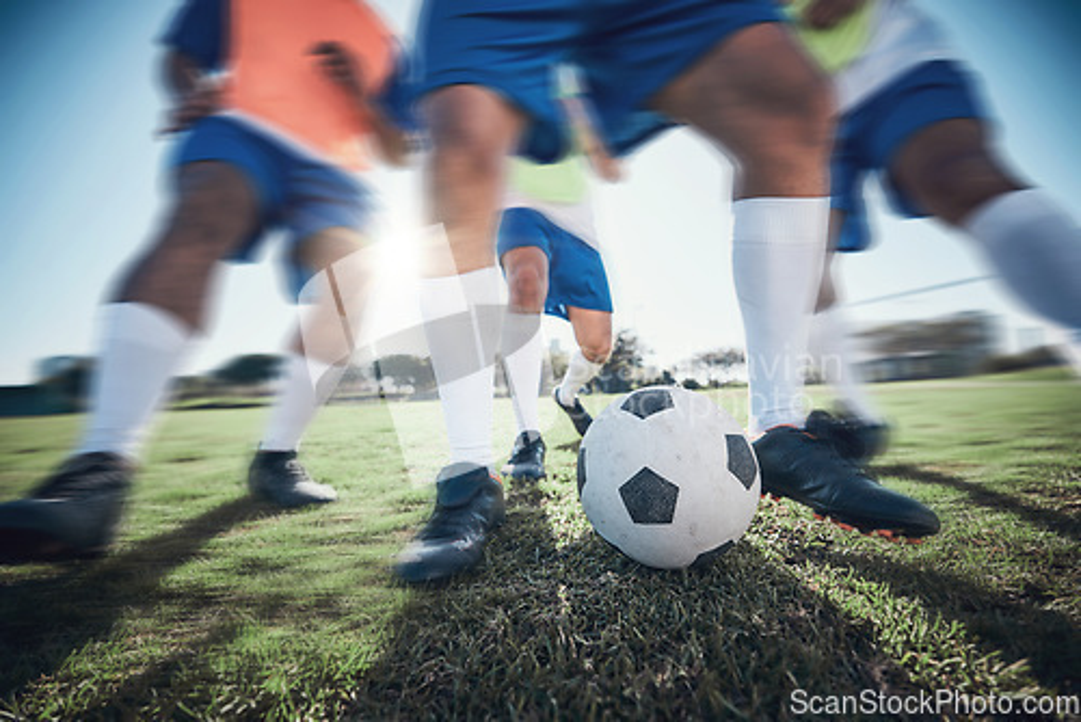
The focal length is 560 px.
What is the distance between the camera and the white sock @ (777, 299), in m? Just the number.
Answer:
0.802
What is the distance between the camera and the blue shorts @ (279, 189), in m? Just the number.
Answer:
1.044
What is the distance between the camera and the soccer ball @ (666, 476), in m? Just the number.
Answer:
0.674
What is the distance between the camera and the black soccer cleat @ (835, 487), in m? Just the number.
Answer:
0.717
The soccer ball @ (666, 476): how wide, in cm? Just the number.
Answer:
22.5
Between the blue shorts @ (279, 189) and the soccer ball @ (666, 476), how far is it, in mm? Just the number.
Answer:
868
